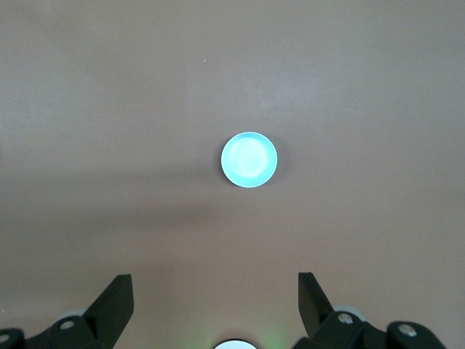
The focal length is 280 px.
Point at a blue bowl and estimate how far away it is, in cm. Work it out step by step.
Pixel: (249, 156)
Opposite edges: (221, 159), (277, 159)
Size in the image = 277 - 221 = 56 px
Physical size ≈ 12.2 cm
Depth = focal length · physical size / size in the image = 280 · 12.2 / 56 = 61.0 cm
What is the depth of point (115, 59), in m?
0.596
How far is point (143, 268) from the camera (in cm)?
68.5
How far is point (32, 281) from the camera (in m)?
0.687
